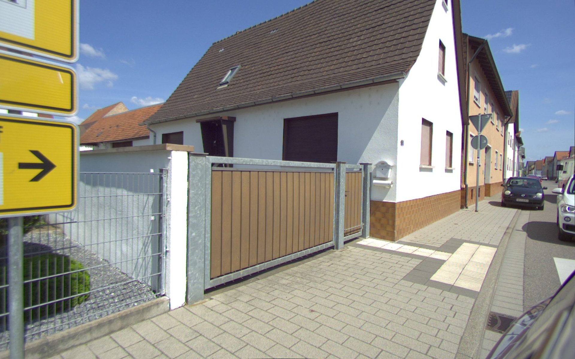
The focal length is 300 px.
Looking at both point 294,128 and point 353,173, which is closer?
point 353,173

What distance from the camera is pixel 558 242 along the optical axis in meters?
6.63

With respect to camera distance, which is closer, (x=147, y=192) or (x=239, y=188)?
(x=147, y=192)

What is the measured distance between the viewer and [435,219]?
8797 mm

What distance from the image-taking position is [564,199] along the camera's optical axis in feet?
23.2

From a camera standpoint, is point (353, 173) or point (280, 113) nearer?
point (353, 173)

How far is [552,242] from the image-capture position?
264 inches

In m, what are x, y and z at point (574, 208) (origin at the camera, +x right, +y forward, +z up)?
(6.59, 6.74, -0.70)

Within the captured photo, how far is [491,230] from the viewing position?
7.78 m

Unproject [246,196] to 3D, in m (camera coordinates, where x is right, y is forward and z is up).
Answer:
(-0.48, 3.90, -0.26)

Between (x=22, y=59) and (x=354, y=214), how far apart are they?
5564mm

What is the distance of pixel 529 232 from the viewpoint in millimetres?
7926

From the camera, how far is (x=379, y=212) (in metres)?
6.62

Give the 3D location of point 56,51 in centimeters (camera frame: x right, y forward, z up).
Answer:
(-157, 206, 83)

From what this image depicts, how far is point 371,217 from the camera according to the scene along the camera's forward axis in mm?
6715

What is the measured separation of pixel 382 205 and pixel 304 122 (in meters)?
3.10

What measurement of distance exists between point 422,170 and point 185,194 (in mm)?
6522

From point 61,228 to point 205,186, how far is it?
4523 mm

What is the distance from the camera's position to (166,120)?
485 inches

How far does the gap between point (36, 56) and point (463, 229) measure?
889 centimetres

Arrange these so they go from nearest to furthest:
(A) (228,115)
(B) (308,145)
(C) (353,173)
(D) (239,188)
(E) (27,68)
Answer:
(E) (27,68), (D) (239,188), (C) (353,173), (B) (308,145), (A) (228,115)

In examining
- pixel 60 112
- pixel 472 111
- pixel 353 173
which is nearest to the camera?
pixel 60 112

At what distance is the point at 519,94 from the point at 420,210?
120ft
